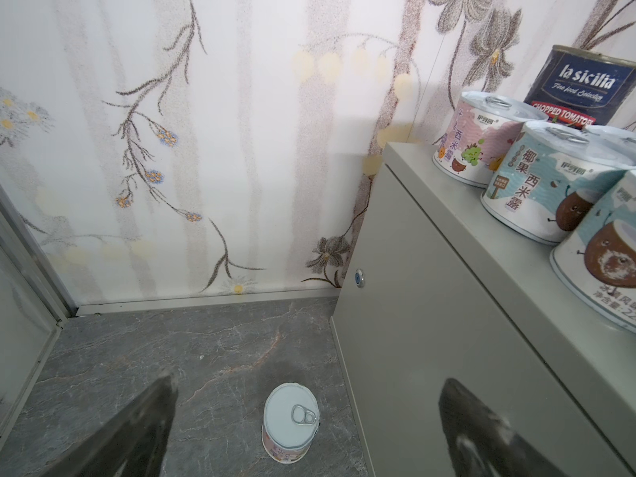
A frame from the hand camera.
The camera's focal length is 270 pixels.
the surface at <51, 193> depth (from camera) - 35.8 cm
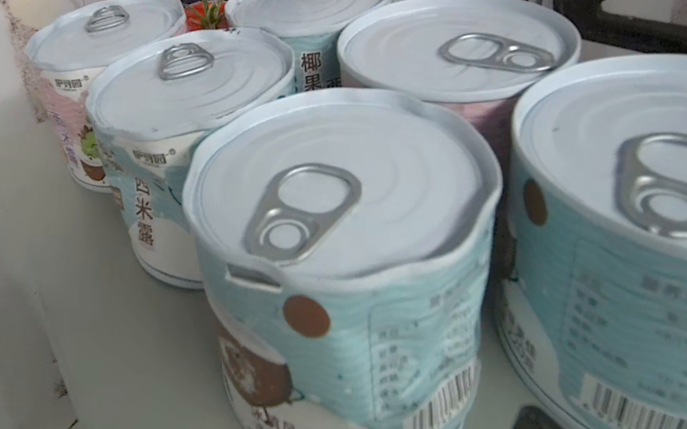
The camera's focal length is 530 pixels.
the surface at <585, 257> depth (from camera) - 12.1 cm
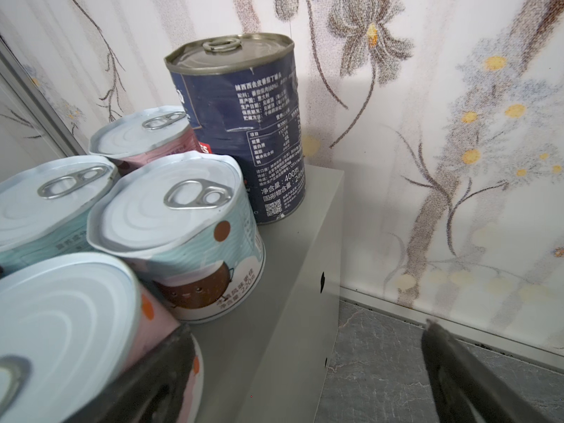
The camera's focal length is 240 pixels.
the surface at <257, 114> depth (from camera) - 13.4 cm
